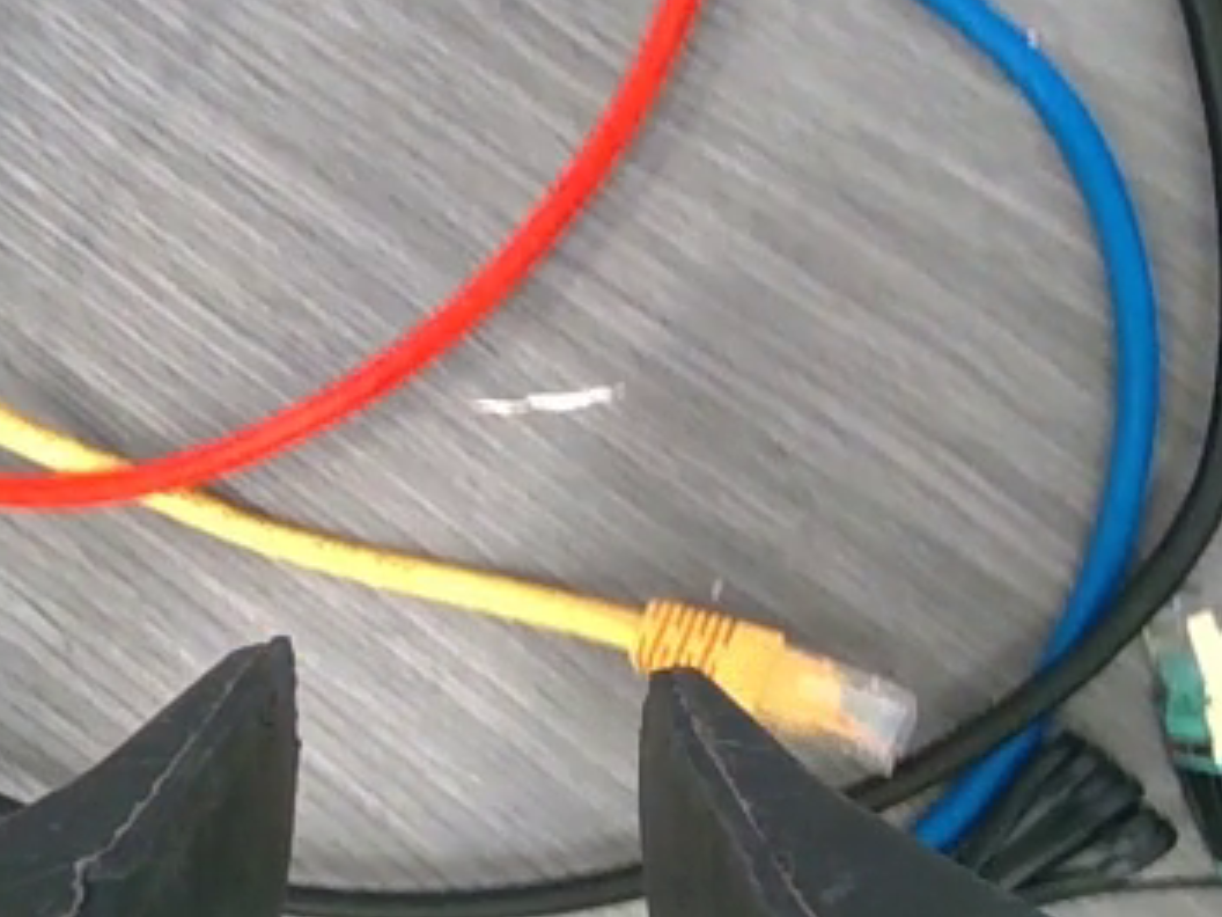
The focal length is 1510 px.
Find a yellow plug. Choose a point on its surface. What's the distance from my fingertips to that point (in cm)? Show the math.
Where the fingertips would meet: pixel (449, 690), depth ≈ 14.9 cm
Yellow plug: pixel (824, 703), depth ≈ 22.5 cm
Forward = object depth − fingertip depth = 22.5 − 14.9 = 7.6 cm
Right of the fingertips ≈ 5.5 cm
Down from the fingertips ≈ 1.1 cm
Total distance = √(forward² + right² + down²) = √(7.6² + 5.5² + 1.1²) = 9.4 cm
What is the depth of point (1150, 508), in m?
0.23
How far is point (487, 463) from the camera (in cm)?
25.6
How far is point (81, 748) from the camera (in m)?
0.28
